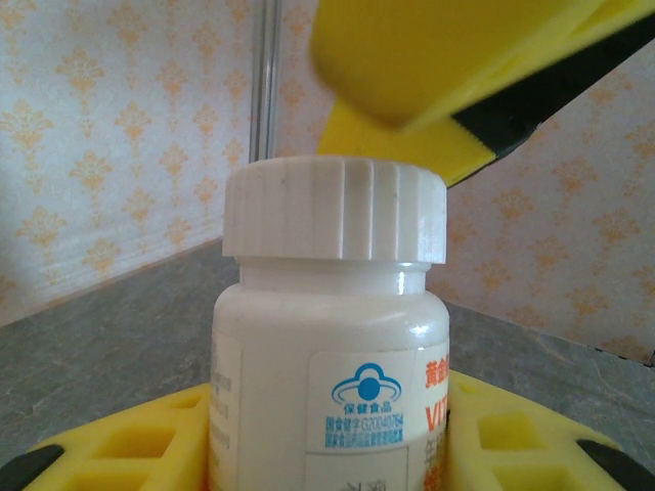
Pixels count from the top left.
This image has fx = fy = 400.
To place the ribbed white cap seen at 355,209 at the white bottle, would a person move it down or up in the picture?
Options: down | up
down
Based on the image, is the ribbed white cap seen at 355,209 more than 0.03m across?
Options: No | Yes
No
